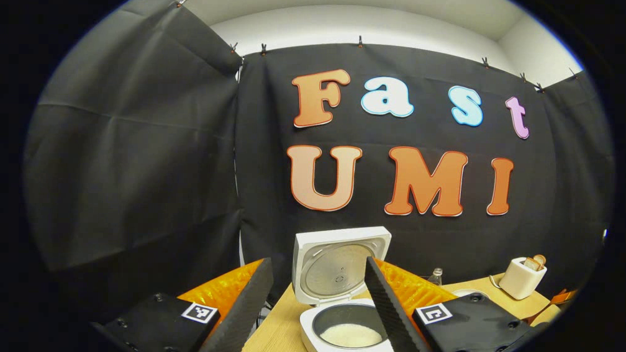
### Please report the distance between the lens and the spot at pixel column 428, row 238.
The spot at pixel column 428, row 238 lies at roughly 70.1 cm from the camera.

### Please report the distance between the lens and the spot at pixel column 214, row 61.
The spot at pixel column 214, row 61 lies at roughly 76.8 cm from the camera.

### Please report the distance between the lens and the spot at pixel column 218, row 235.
The spot at pixel column 218, row 235 lies at roughly 79.2 cm from the camera.

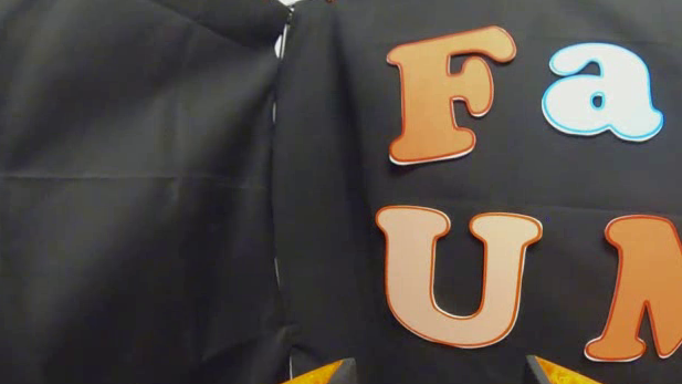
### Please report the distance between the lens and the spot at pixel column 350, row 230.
The spot at pixel column 350, row 230 lies at roughly 82.2 cm from the camera.

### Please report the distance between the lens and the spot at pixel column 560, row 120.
The spot at pixel column 560, row 120 lies at roughly 54.6 cm from the camera.

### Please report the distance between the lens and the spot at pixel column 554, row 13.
The spot at pixel column 554, row 13 lies at roughly 57.9 cm from the camera.

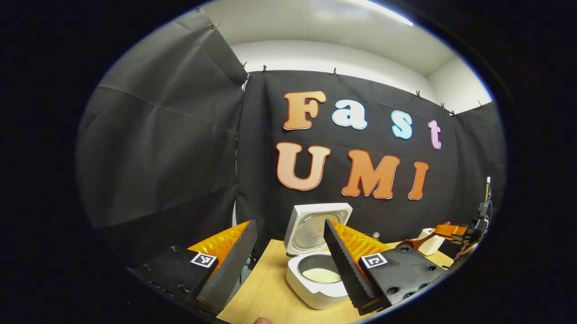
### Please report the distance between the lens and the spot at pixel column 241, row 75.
The spot at pixel column 241, row 75 lies at roughly 90.2 cm from the camera.

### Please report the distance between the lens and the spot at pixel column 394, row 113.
The spot at pixel column 394, row 113 lies at roughly 76.7 cm from the camera.

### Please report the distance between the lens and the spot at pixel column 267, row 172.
The spot at pixel column 267, row 172 lies at roughly 99.4 cm from the camera.

